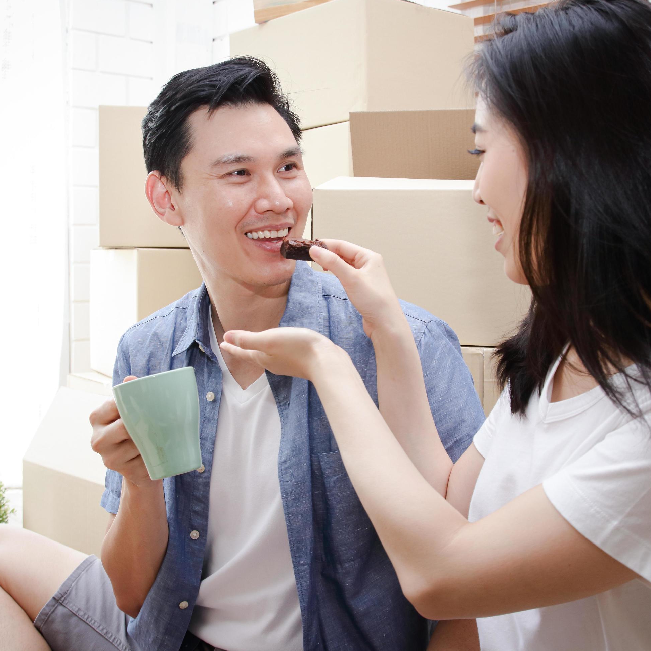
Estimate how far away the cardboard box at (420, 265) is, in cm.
119.7
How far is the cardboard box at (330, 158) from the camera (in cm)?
162.9
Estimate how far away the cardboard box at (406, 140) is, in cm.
135.3
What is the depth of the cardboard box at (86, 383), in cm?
223.4
